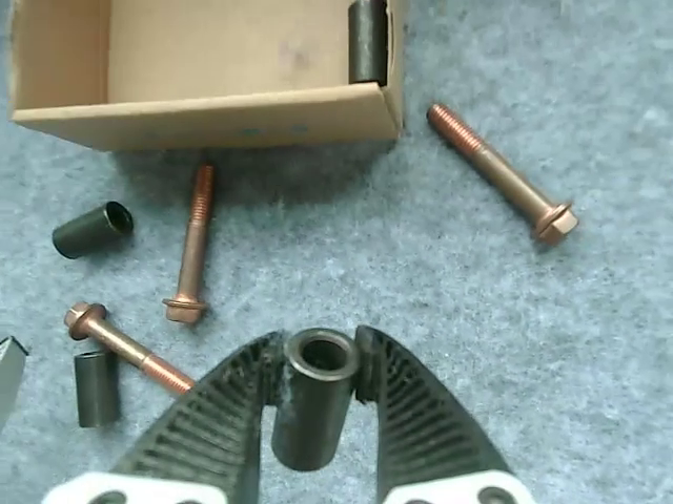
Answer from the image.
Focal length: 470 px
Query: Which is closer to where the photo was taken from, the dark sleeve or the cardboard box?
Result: the dark sleeve
